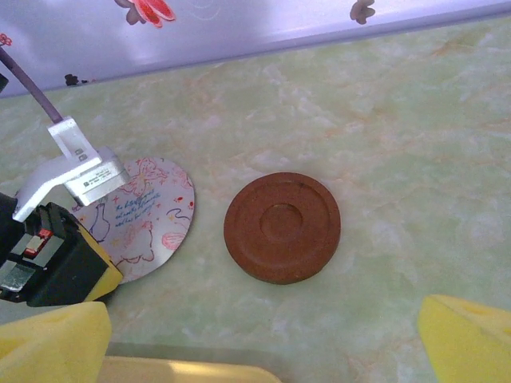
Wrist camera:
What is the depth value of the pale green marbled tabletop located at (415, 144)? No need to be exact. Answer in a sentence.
I'd estimate 12 inches.
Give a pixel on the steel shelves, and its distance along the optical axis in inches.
This photo doesn't show any steel shelves.
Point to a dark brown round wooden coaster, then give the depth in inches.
(282, 228), 11 inches
